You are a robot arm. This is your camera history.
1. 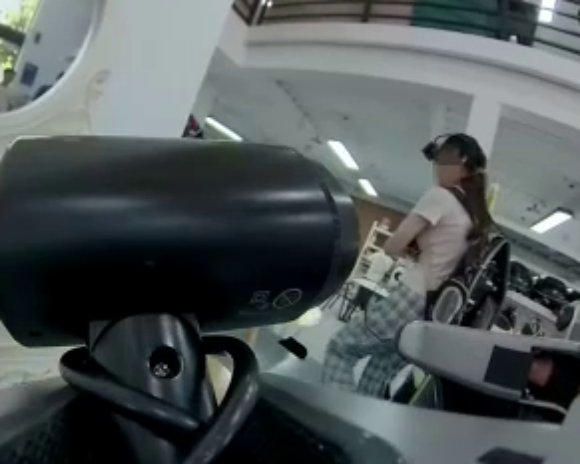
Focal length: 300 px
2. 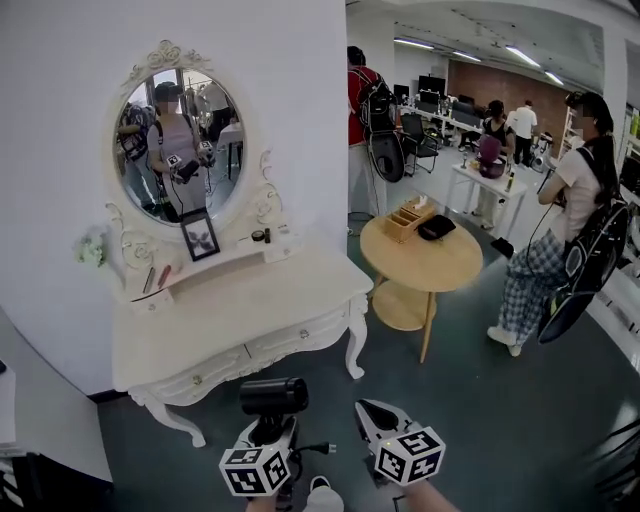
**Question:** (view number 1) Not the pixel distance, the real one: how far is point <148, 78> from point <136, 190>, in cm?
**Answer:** Roughly 88.7 centimetres.

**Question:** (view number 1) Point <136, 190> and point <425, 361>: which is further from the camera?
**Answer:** Point <425, 361>.

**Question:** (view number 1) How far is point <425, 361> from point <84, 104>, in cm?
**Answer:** Roughly 81.8 centimetres.

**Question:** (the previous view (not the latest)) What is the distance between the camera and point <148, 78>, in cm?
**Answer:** Roughly 76.4 centimetres.

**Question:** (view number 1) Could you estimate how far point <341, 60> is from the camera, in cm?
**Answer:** Roughly 292.2 centimetres.

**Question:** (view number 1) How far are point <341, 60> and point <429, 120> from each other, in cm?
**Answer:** Roughly 123.3 centimetres.

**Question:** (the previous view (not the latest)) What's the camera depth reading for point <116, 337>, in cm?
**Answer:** Roughly 7.6 centimetres.

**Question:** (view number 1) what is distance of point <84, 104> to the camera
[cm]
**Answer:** Roughly 59.7 centimetres.

